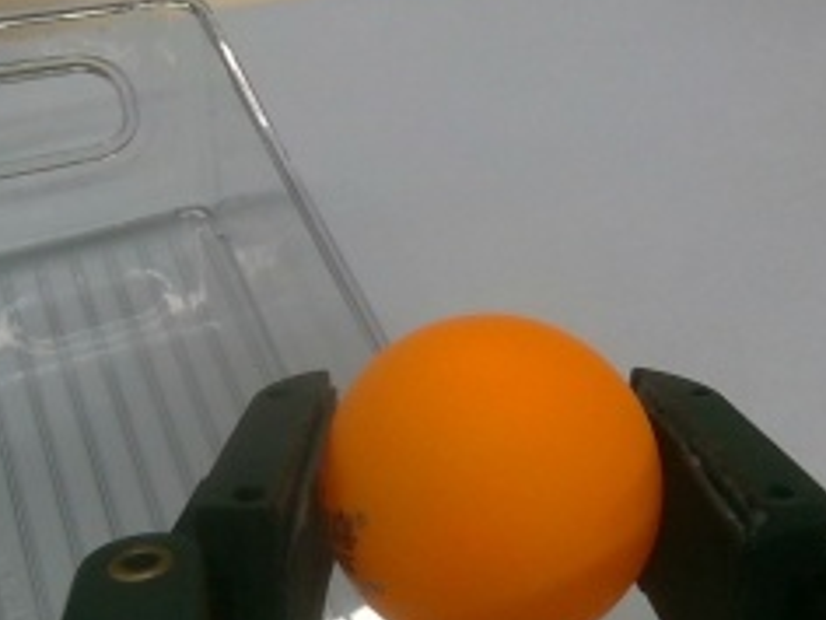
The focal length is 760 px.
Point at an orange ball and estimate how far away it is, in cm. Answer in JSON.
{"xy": [491, 481], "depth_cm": 6.5}
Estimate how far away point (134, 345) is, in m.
0.219
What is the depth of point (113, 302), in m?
0.225
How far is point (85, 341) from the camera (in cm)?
21.7
